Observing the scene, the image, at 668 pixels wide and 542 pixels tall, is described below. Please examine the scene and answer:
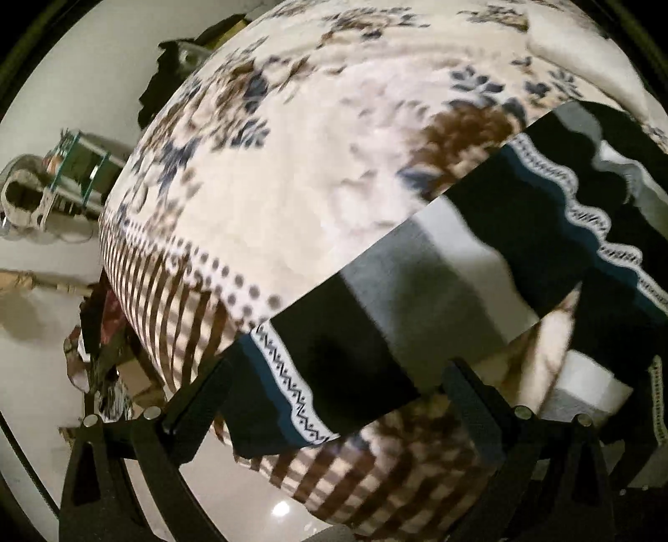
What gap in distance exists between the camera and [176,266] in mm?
279

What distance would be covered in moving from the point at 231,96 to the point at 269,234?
30.7 centimetres

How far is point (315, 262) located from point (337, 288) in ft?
0.143

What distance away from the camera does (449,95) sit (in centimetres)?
21.9

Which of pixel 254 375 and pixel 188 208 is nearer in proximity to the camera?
pixel 254 375

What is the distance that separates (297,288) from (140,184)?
44.0cm

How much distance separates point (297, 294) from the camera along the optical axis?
0.734ft

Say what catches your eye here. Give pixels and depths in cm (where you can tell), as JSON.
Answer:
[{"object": "cream floral blanket", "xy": [317, 175], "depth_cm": 24.2}, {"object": "rack", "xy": [79, 167]}, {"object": "knit sweater", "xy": [418, 284]}]

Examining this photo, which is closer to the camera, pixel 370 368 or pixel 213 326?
pixel 370 368

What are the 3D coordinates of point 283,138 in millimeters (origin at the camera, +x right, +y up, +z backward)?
(-62, 174, -267)

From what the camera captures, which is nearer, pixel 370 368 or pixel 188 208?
pixel 370 368

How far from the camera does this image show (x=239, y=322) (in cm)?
23.6

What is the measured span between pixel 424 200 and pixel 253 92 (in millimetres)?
332

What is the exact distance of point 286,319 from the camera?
200mm

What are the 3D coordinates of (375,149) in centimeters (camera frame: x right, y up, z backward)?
(4.0, 13.4, -22.8)

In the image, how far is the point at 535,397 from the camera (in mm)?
131

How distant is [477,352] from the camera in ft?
0.510

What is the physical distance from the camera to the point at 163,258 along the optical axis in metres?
0.291
